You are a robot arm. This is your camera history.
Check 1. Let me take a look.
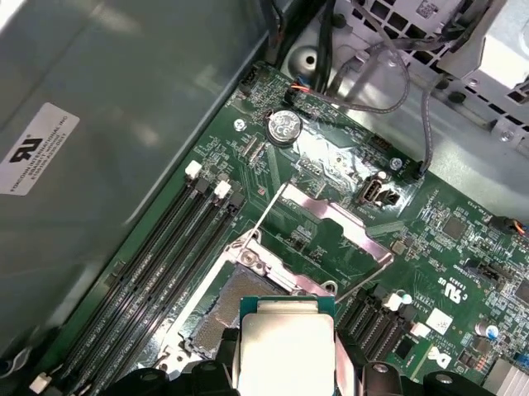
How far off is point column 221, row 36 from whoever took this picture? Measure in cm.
Roughly 15.4 centimeters
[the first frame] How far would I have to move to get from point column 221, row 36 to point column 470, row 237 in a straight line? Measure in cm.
Roughly 18.5 centimeters
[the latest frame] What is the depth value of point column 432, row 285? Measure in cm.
Roughly 19.9 centimeters
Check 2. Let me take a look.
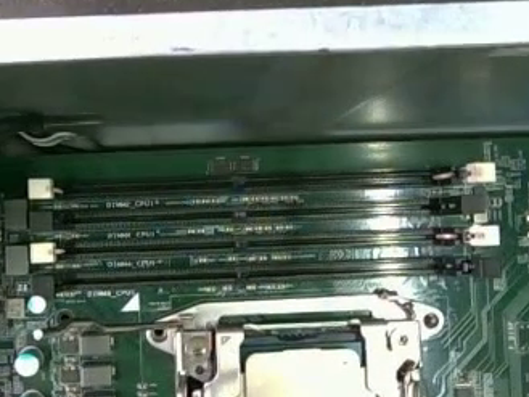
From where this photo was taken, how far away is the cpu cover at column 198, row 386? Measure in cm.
Roughly 21.2 centimeters
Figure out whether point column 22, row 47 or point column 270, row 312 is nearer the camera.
Point column 22, row 47
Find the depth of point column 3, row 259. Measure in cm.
Roughly 20.7 centimeters
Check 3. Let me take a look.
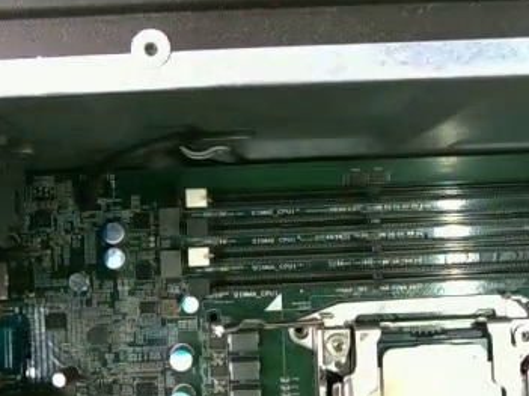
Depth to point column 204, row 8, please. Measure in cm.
Roughly 7.6 centimeters
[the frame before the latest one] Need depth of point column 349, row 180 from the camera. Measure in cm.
Roughly 22.6 centimeters
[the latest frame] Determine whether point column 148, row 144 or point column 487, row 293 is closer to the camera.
Point column 148, row 144
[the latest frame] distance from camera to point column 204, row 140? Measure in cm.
Roughly 19.3 centimeters
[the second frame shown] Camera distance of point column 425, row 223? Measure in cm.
Roughly 22.8 centimeters
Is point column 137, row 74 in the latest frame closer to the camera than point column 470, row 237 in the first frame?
Yep
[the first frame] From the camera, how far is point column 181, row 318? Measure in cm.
Roughly 19.4 centimeters
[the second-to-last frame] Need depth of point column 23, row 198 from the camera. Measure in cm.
Roughly 20.8 centimeters
